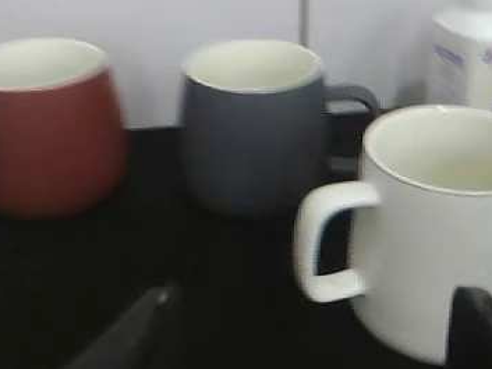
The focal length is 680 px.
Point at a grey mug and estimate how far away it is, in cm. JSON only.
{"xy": [258, 124], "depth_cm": 36.3}
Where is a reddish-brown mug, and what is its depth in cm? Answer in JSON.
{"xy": [35, 124], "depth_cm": 36.6}
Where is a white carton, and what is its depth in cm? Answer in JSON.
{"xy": [487, 43], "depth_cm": 41.0}
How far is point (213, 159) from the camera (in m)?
0.376
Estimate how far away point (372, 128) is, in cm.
30.7
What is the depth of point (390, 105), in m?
0.531
